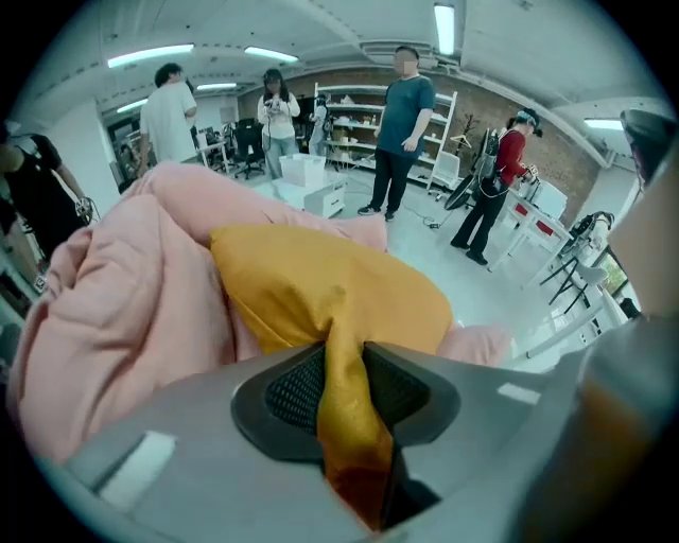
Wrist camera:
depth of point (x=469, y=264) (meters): 1.43
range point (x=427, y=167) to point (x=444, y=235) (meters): 2.43
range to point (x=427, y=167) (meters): 3.07
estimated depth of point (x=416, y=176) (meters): 3.01
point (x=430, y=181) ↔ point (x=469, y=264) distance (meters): 2.25
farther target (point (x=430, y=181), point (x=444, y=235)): point (x=430, y=181)
